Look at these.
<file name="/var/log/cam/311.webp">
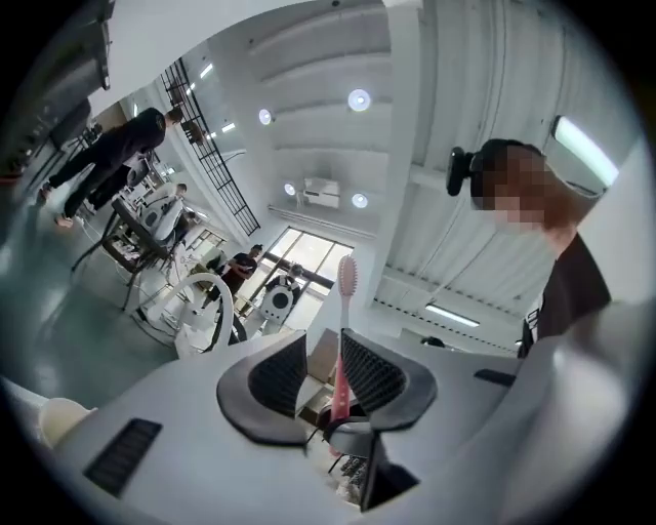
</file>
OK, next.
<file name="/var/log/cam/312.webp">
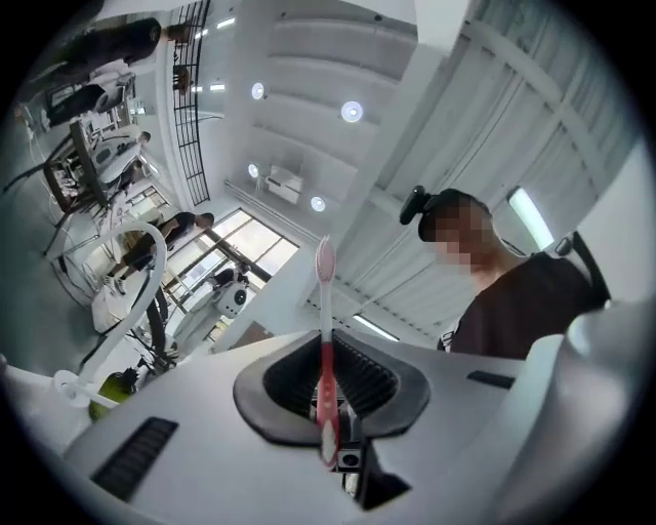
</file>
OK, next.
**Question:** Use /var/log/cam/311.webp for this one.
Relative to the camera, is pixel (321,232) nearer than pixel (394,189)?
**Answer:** no

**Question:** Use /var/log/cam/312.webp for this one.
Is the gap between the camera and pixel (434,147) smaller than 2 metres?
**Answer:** yes

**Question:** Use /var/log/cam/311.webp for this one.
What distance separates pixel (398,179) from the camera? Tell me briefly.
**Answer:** Seen from the camera, pixel (398,179) lies at a depth of 1.30 metres.

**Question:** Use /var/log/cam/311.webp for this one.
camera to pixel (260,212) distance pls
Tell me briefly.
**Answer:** From where the picture was taken, pixel (260,212) is about 6.95 metres away.

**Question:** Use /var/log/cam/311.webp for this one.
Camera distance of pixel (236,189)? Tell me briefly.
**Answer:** Pixel (236,189) sits 5.36 metres from the camera.

